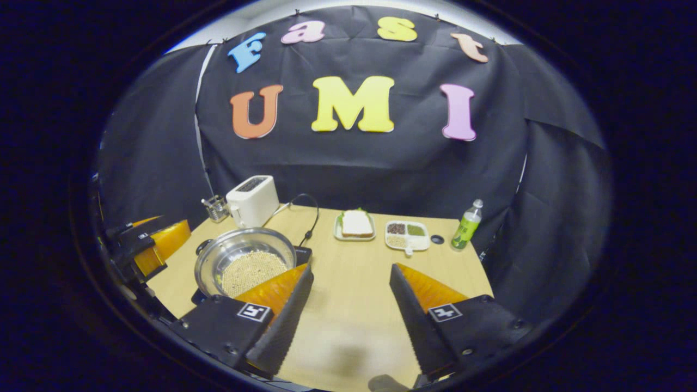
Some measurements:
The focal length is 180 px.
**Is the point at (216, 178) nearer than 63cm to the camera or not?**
nope

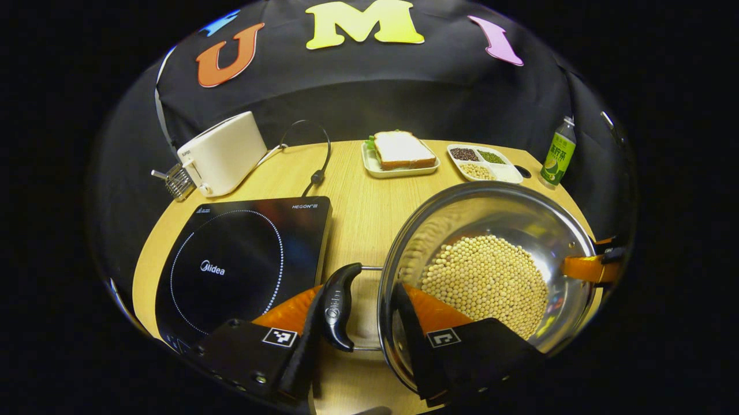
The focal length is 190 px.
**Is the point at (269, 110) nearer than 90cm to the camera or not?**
yep

